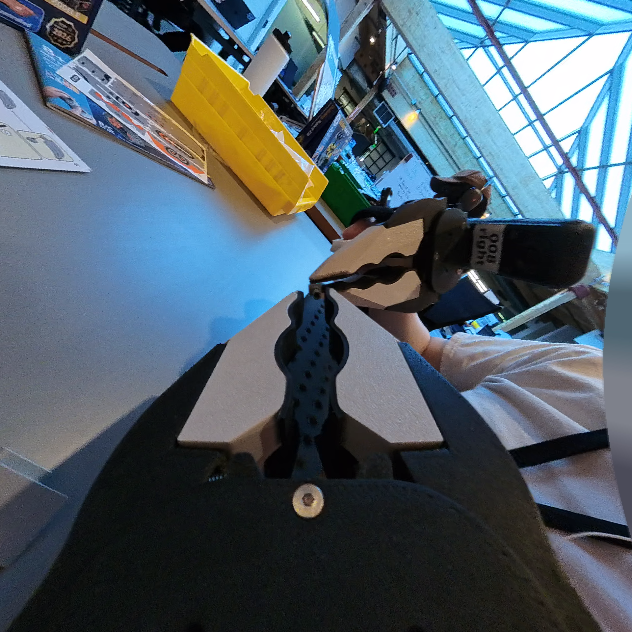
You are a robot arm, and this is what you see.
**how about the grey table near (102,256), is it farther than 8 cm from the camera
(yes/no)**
yes

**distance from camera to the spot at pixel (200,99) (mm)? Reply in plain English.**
The camera sees the spot at pixel (200,99) at a depth of 459 mm.

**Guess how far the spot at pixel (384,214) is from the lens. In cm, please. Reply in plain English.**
The spot at pixel (384,214) has a depth from the camera of 20.6 cm.

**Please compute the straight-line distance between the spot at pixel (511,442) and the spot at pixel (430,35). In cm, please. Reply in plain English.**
Taking depth into account, the spot at pixel (511,442) and the spot at pixel (430,35) are 728.0 cm apart.

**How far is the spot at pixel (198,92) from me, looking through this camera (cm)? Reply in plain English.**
The depth of the spot at pixel (198,92) is 45.5 cm.

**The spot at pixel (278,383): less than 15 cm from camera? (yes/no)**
yes

